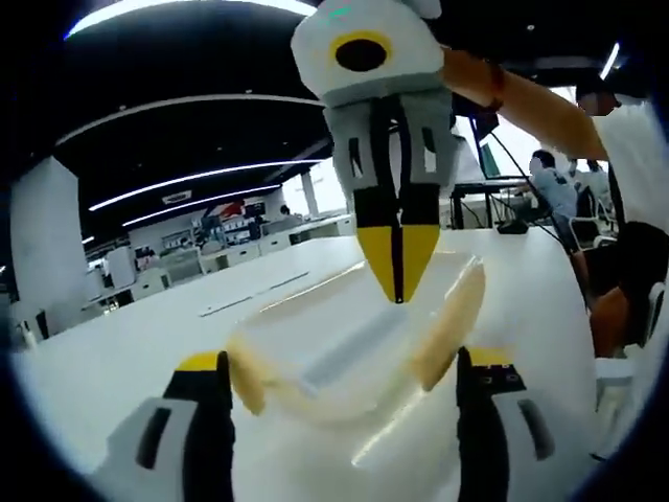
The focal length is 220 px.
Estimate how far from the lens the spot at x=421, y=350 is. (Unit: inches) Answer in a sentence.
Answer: From where the picture was taken, the spot at x=421, y=350 is about 3.3 inches away.
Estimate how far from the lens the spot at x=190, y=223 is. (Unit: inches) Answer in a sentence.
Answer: From where the picture was taken, the spot at x=190, y=223 is about 196.1 inches away.
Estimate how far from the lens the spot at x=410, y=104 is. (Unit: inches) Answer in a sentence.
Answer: From where the picture was taken, the spot at x=410, y=104 is about 4.1 inches away.
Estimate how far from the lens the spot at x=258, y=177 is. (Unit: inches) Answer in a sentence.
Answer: From where the picture was taken, the spot at x=258, y=177 is about 216.5 inches away.
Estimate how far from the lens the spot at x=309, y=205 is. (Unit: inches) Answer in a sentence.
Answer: From where the picture was taken, the spot at x=309, y=205 is about 212.2 inches away.
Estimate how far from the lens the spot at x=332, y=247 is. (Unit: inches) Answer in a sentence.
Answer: From where the picture was taken, the spot at x=332, y=247 is about 33.8 inches away.
